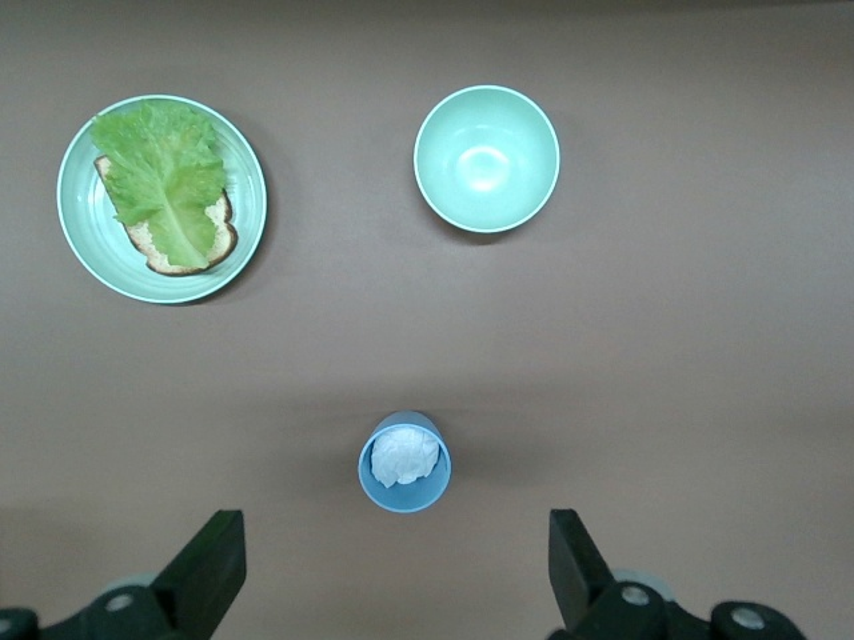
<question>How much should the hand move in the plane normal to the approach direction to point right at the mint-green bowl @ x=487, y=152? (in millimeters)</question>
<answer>66 millimeters to the right, 203 millimeters up.</answer>
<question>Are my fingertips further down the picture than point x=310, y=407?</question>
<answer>Yes.</answer>
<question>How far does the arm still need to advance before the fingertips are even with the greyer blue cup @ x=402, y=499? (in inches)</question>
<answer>~11.9 inches.</answer>
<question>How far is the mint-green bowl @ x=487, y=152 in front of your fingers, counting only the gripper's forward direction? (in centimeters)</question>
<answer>~36.9 centimeters.</answer>
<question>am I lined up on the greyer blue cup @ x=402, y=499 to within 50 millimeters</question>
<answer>No.</answer>
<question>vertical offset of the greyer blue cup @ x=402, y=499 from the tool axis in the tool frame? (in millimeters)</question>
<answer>125 millimeters down.</answer>
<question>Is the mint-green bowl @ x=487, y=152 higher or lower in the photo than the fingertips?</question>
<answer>Higher.</answer>
